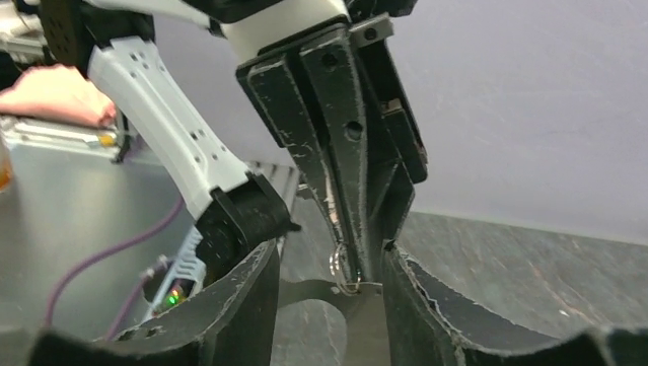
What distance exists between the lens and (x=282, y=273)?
57.9 cm

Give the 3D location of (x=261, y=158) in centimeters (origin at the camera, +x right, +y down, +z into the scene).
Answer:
(-11.1, -4.3, 78.8)

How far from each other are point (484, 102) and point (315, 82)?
0.569 metres

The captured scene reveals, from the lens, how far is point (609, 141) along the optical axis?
0.712 metres

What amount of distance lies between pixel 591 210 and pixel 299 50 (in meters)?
0.773

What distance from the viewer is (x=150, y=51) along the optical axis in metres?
0.463

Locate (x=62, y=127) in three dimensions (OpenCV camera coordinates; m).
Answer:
(-0.467, -0.099, 0.795)

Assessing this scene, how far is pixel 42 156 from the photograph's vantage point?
0.711 metres

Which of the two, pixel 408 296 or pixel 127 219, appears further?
pixel 127 219

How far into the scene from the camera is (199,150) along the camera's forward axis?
0.441m

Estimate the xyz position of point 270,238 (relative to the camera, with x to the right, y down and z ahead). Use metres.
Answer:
(-0.054, 0.057, 0.445)

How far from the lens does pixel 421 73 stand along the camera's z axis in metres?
0.683

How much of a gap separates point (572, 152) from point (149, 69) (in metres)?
0.660

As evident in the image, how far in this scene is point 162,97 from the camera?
1.460ft

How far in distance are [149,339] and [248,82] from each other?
0.155 m

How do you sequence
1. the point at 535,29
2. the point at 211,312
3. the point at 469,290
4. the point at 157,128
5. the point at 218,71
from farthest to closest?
1. the point at 218,71
2. the point at 535,29
3. the point at 469,290
4. the point at 157,128
5. the point at 211,312

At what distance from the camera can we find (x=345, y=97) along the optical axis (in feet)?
0.651

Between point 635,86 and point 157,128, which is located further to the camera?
point 635,86

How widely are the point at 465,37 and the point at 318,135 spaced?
1.728ft

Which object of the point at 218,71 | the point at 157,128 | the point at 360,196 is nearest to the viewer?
the point at 360,196

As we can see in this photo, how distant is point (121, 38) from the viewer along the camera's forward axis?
1.467ft

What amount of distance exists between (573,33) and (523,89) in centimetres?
10.0

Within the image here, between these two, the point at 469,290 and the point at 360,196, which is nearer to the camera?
the point at 360,196
